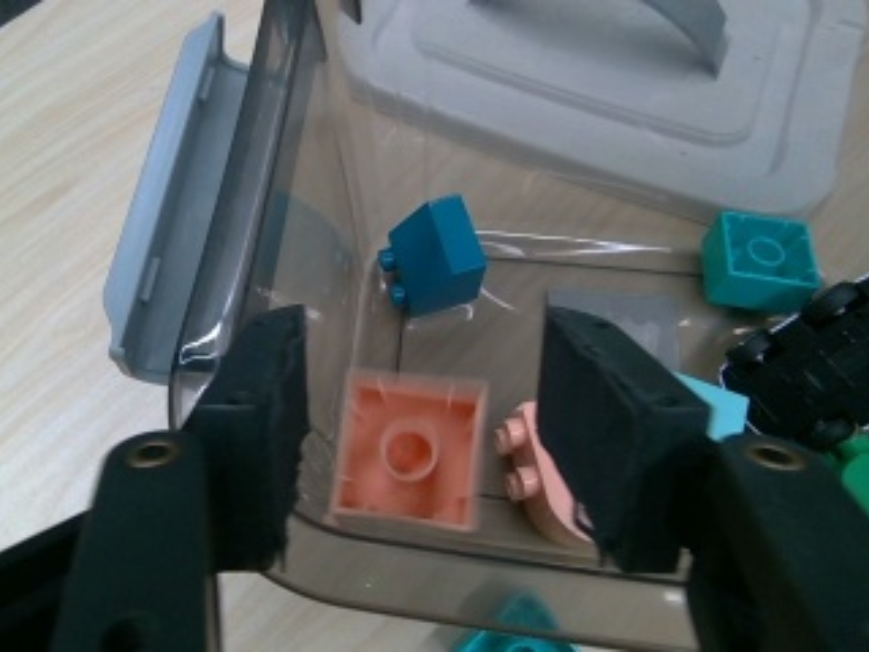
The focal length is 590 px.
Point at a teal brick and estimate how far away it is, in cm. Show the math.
Position in the image: (759, 259)
Edges: (754, 311), (768, 219)
Apparent size = √((768 − 754)² + (311 − 219)²) = 93 px
Actual size ≈ 3.7 cm
Depth = focal length × actual size ÷ apparent size = 590 × 3.7 ÷ 93 = 23.5 cm
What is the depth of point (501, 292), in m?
0.247
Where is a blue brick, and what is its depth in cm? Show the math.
Position in the image: (438, 254)
Edges: (416, 211), (449, 309)
Apparent size = √((449 − 416)² + (309 − 211)²) = 103 px
Actual size ≈ 4.1 cm
Depth = focal length × actual size ÷ apparent size = 590 × 4.1 ÷ 103 = 23.5 cm
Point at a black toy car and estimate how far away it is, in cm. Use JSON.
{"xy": [845, 357], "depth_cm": 19.2}
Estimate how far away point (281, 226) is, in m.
0.132
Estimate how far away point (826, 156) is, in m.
0.259
